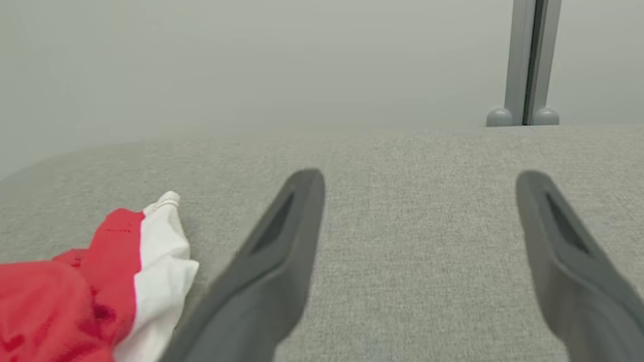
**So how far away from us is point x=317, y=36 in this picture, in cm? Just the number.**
71.0

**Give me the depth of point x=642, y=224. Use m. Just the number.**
0.278

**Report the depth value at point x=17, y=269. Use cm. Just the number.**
30.3

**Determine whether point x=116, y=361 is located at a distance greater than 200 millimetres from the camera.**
yes

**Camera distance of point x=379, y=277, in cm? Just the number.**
27.8

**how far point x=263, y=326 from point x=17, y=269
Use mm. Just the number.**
270

